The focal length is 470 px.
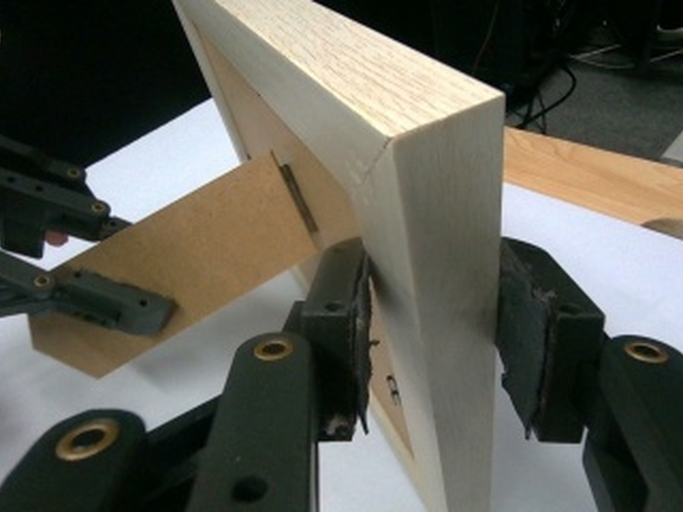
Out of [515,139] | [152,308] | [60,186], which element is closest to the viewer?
[152,308]

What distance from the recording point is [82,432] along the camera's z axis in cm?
5.8

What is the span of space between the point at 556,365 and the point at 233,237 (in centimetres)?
16.0

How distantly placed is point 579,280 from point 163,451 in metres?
0.270

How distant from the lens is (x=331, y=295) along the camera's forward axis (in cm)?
7.8

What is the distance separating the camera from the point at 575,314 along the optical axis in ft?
0.227

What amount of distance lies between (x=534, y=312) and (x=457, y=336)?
1.8 centimetres

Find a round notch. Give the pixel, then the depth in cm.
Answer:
(679, 229), 30.5 cm

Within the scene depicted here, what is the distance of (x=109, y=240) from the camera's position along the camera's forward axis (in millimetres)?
212

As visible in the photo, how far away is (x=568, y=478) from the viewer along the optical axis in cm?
20.0

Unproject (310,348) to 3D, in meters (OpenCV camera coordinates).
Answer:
(-0.004, 0.014, 0.068)

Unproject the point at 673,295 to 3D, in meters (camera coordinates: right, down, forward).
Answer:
(0.191, 0.023, 0.249)

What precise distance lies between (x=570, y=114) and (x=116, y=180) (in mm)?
1466

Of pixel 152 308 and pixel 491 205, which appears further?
pixel 152 308

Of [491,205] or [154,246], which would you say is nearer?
[491,205]

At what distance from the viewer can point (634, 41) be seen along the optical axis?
1503 millimetres

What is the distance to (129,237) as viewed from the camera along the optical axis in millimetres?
211

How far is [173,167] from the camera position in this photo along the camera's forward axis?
50.7 centimetres
